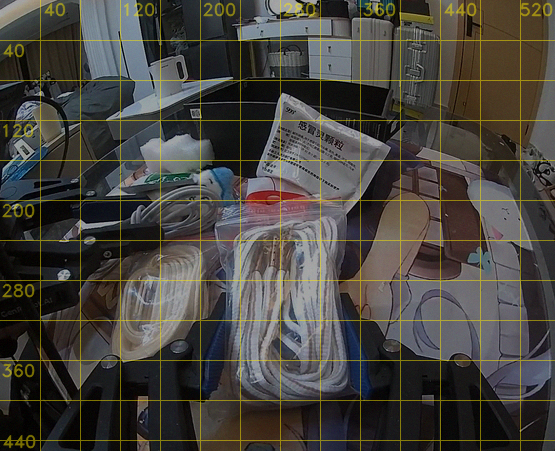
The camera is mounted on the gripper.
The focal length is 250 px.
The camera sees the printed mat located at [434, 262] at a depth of 0.142 m.
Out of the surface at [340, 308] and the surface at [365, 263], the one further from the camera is the surface at [365, 263].
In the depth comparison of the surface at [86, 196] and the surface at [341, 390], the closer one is the surface at [341, 390].
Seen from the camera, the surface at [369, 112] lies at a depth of 0.234 m.
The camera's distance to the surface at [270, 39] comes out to 1.875 m.
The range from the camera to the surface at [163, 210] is 0.143 m.
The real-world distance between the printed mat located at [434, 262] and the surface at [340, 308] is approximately 0.092 m.
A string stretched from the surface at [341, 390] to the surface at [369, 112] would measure 0.255 m.
